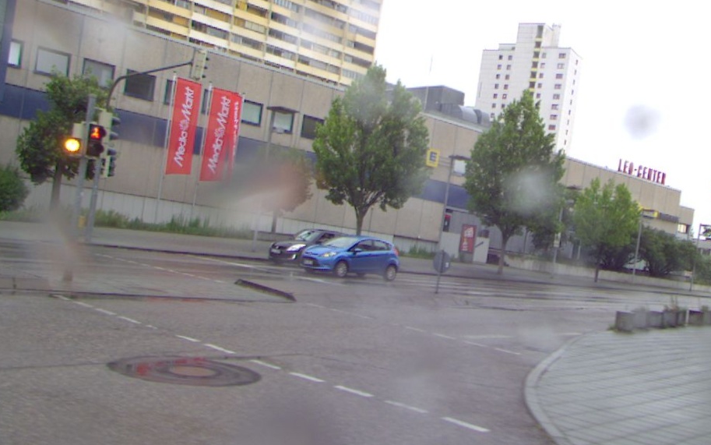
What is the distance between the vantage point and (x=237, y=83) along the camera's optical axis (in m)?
51.3

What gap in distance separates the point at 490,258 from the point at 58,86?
32398 millimetres

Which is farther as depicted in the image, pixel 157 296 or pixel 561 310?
pixel 561 310

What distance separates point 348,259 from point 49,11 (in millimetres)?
27602

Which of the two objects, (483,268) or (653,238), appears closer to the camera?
(483,268)

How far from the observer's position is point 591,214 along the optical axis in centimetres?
5467

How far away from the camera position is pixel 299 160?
48352mm

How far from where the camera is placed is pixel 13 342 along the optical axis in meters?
8.26

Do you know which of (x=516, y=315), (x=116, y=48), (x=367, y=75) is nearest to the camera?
(x=516, y=315)

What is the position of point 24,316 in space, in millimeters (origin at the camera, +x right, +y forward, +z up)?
(-3996, 9953, -1127)

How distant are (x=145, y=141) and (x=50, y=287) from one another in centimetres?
3667

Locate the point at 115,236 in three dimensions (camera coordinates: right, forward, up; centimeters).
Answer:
(-947, 3228, -59)

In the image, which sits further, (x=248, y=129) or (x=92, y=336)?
(x=248, y=129)

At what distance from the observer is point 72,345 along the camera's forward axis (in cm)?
840

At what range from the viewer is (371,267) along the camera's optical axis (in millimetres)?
27131

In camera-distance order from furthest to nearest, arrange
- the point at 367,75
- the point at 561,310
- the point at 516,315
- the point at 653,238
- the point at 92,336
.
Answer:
the point at 653,238, the point at 367,75, the point at 561,310, the point at 516,315, the point at 92,336

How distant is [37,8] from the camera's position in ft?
146

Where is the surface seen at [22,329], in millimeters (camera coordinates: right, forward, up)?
(-3688, 9114, -1161)

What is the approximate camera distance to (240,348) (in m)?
9.49

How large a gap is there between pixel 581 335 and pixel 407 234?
43.4m

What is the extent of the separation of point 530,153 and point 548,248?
50.6 ft

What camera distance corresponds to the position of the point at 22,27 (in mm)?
44166

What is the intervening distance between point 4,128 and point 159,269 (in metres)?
28.2
